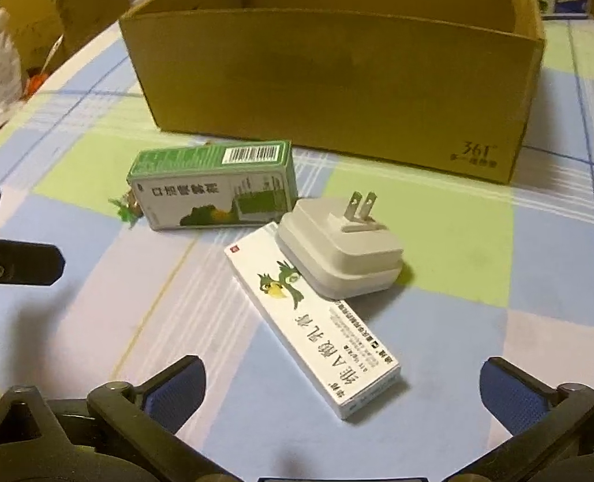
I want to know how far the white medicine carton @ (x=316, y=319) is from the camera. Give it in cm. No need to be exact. 23 centimetres
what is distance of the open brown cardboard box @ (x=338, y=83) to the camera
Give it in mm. 299 millimetres
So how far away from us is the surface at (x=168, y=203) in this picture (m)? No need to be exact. 0.30 metres
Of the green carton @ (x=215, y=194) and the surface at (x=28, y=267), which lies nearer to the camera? the surface at (x=28, y=267)
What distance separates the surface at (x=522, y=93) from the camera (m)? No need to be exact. 0.25 metres
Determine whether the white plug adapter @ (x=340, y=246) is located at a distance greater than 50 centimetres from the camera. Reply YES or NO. NO
